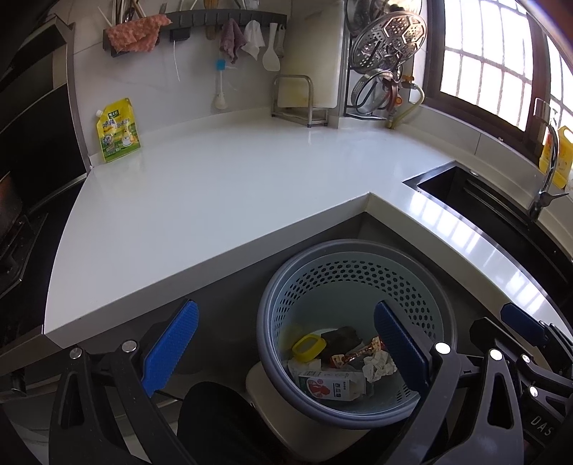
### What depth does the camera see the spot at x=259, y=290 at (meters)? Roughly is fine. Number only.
0.31

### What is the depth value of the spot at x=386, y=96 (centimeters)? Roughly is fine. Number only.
55

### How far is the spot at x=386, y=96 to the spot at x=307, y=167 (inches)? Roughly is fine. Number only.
19

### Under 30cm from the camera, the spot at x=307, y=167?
no

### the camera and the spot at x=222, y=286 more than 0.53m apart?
no

